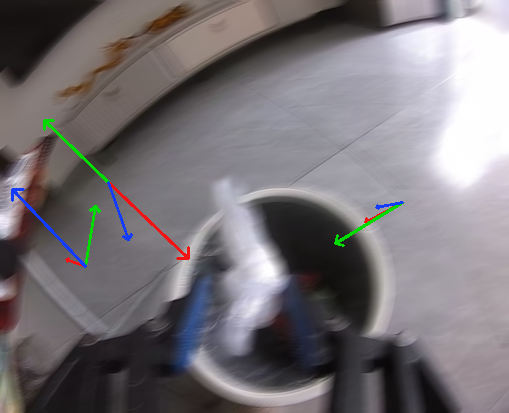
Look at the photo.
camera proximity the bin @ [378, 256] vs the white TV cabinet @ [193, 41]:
The bin
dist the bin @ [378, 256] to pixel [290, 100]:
30.0 inches
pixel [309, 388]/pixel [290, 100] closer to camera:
Pixel [309, 388]
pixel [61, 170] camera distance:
48.4 inches
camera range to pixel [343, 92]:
29.3 inches
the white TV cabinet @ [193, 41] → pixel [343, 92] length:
30.6 inches
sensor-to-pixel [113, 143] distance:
49.8 inches
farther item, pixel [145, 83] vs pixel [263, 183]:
Pixel [145, 83]
